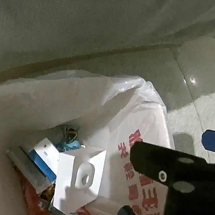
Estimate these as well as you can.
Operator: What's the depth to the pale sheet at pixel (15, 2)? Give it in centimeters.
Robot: I'd say 11.0 cm.
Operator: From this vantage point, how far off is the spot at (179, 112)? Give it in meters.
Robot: About 0.544 m.
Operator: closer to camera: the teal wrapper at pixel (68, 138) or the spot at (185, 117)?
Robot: The teal wrapper at pixel (68, 138), it seems.
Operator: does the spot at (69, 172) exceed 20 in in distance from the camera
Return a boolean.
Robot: false
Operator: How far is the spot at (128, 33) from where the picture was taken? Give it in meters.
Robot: Looks like 0.236 m.
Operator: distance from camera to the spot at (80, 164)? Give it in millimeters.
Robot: The depth is 305 mm.
